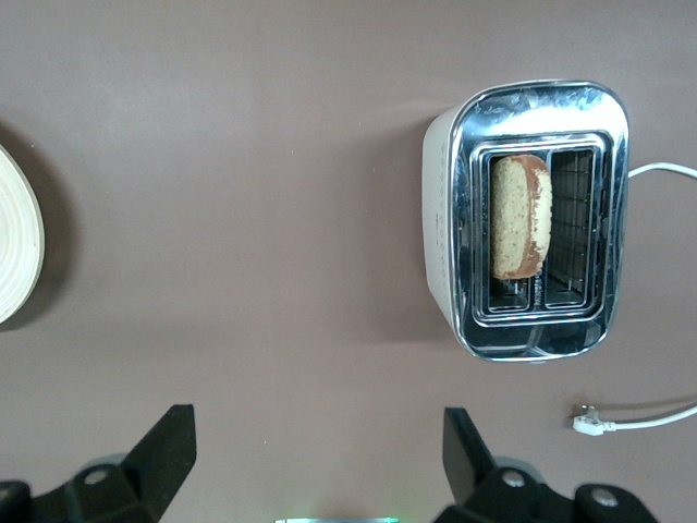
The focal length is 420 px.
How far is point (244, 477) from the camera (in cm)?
63.6
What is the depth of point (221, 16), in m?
0.494
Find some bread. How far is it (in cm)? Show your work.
Position in the image: (518, 182)
Edges: (520, 155), (520, 278)
Apparent size = 278 - 155 = 123 px
True size ≈ 10.3 cm
Depth = focal length × true size / apparent size = 420 × 10.3 / 123 = 35.2 cm
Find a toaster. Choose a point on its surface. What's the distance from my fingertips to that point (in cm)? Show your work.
Where the fingertips would meet: at (323, 416), depth ≈ 16.4 cm
Toaster: at (552, 315), depth ≈ 38.6 cm
Forward = object depth - fingertip depth = 38.6 - 16.4 = 22.2 cm
Right of the fingertips ≈ 19.6 cm
Down from the fingertips ≈ -1.2 cm
Total distance = √(forward² + right² + down²) = √(22.2² + 19.6² + (-1.2)²) = 29.6 cm
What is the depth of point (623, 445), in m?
0.622
